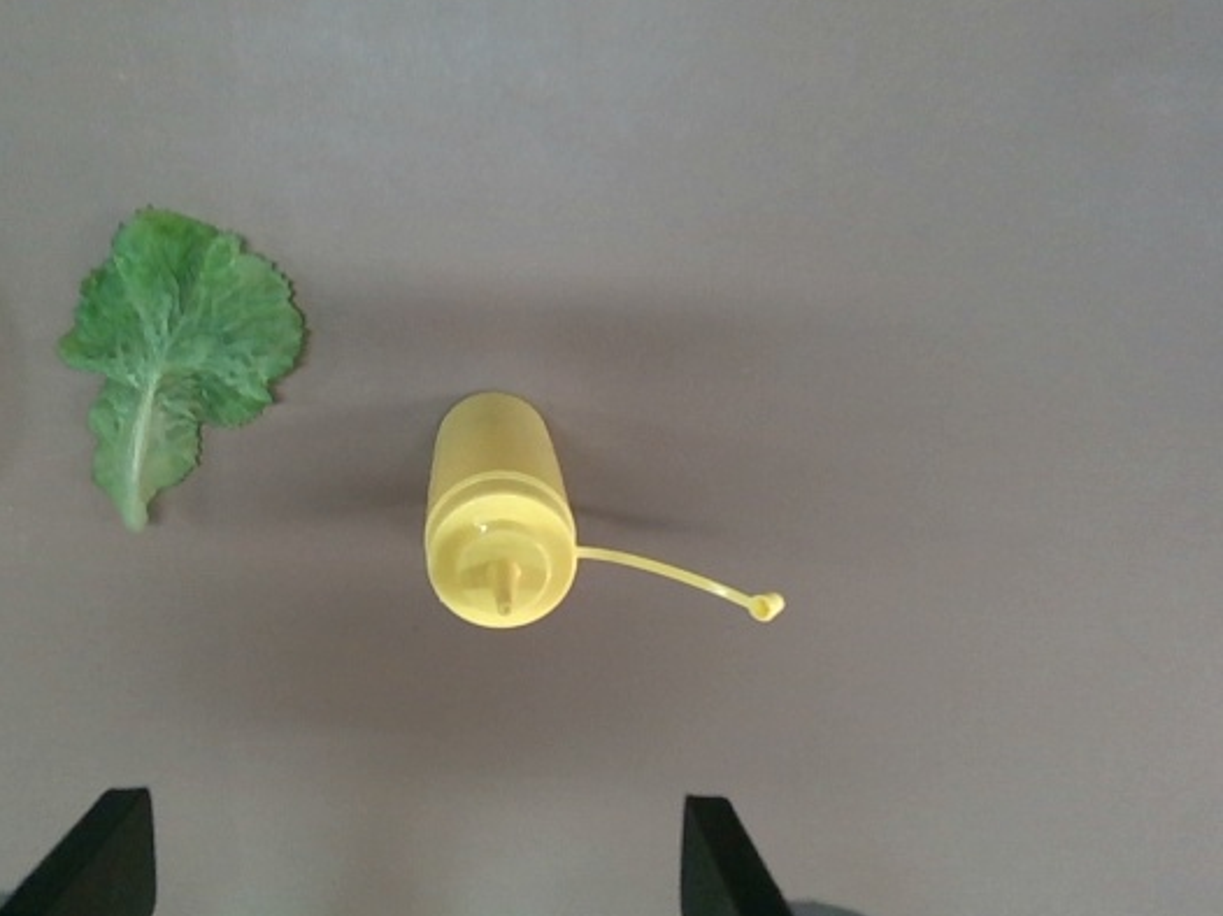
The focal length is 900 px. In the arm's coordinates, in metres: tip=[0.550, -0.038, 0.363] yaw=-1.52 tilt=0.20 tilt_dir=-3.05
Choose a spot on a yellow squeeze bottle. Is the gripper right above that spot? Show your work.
Yellow squeeze bottle: at (503, 531)
Where the gripper would land: (453, 394)
Offset right in the image ≈ 0.022 m
Offset up in the image ≈ -0.019 m
Image right, in the arm's axes = (cos(yaw), sin(yaw)) = (cos(-1.52), sin(-1.52)) = (0.051, -0.999)
Image up, in the arm's axes = (-sin(yaw), cos(yaw)) = (0.999, 0.051)
Move = offset right × image right + offset up × image up = 0.022 × (0.051, -0.999) + (-0.019) × (0.999, 0.051) = (-0.018, -0.023) m
Goal = tip + move = (0.550, -0.038) + (-0.018, -0.023) = (0.532, -0.061) m
Length of the move = √((-0.018)² + (-0.023)²) = 0.029 m
Lined up (within 0.02 m)? 0.029 ≥ 0.02, so no
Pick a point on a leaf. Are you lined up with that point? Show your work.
Leaf: at (187, 321)
Where the gripper would land: (453, 394)
Offset right in the image ≈ -0.142 m
Offset up in the image ≈ 0.045 m
Image right, in the arm's axes = (cos(yaw), sin(yaw)) = (cos(-1.52), sin(-1.52)) = (0.051, -0.999)
Image up, in the arm's axes = (-sin(yaw), cos(yaw)) = (0.999, 0.051)
Move = offset right × image right + offset up × image up = -0.142 × (0.051, -0.999) + 0.045 × (0.999, 0.051) = (0.038, 0.144) m
Goal = tip + move = (0.550, -0.038) + (0.038, 0.144) = (0.588, 0.106) m
Length of the move = √(0.038² + 0.144²) = 0.149 m
Lined up (within 0.02 m)? 0.149 ≥ 0.02, so no
